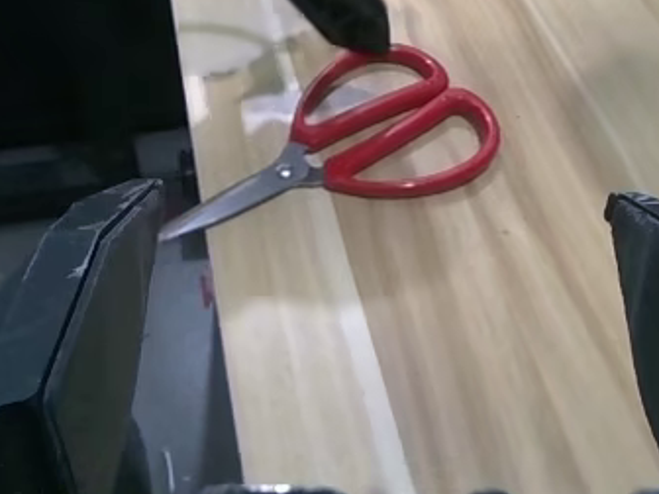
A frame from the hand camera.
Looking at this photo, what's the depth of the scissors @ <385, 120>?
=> 353 mm.
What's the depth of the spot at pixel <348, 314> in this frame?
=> The depth is 295 mm.
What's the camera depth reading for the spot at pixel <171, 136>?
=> Around 1080 mm.
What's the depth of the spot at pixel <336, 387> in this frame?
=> 278 mm, roughly.
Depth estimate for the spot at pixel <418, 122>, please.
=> Maybe 345 mm.
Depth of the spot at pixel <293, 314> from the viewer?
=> Close to 293 mm.
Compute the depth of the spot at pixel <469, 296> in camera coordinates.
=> The camera is 303 mm from the spot at pixel <469, 296>.
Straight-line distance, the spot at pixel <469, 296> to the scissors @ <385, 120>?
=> The distance is about 96 mm.
